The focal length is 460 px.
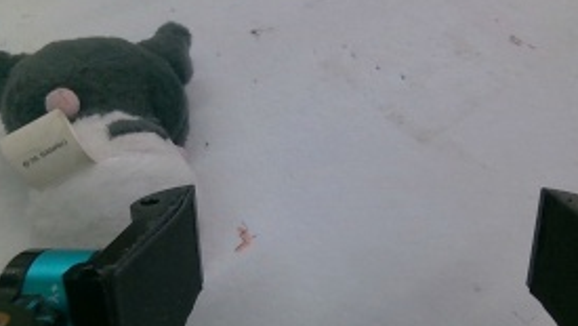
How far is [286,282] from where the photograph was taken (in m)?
0.160

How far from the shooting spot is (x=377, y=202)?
7.09 inches

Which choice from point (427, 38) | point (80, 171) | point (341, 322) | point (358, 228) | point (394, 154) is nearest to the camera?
point (80, 171)

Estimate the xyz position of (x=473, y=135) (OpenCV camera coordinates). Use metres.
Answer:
(0.084, -0.012, 0.202)

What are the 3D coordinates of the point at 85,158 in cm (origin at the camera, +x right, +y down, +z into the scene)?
(-5.4, -0.1, 12.5)

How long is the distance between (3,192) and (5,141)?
8.6cm

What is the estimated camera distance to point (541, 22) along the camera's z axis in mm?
260

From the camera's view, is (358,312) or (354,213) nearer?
(358,312)

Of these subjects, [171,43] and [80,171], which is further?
[171,43]

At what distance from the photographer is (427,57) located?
0.242m

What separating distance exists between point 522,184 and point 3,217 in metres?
0.210

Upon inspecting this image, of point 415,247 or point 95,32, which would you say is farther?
point 95,32

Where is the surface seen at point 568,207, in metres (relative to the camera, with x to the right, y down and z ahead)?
(0.055, 0.009, 0.086)

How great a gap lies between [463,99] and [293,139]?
86mm

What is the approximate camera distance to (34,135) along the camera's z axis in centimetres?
12.3

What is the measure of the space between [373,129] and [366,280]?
0.251 ft

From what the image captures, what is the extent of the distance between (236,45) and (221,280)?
14.3cm

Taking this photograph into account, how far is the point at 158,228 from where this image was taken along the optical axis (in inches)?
3.34

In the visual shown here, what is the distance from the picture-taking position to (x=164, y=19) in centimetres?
27.7

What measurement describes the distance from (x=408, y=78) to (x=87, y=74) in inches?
5.82

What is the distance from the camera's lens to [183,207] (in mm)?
97

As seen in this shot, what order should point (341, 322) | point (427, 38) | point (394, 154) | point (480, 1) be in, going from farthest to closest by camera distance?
point (480, 1) → point (427, 38) → point (394, 154) → point (341, 322)

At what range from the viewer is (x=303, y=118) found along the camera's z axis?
0.706ft
